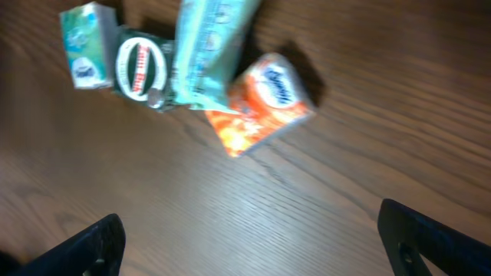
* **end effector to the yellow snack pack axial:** 9.8 cm
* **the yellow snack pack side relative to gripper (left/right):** Right
